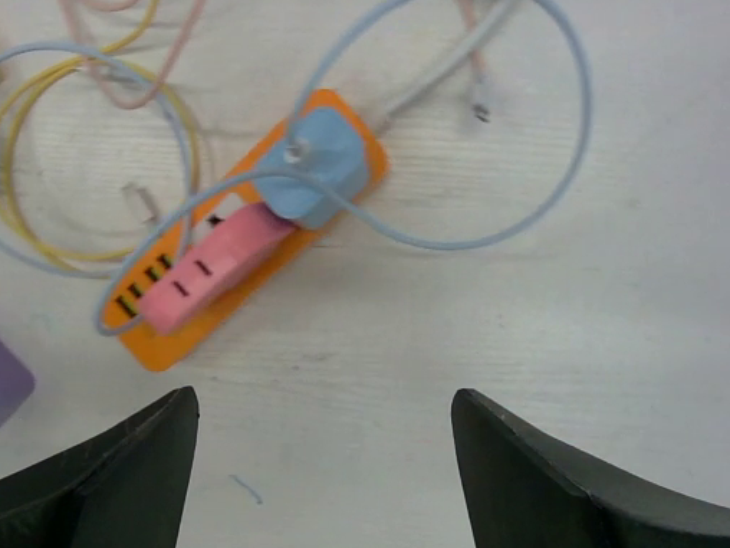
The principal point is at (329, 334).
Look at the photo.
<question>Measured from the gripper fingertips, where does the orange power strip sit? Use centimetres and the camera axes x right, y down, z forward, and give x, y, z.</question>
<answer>-8.5, -1.0, 13.3</answer>
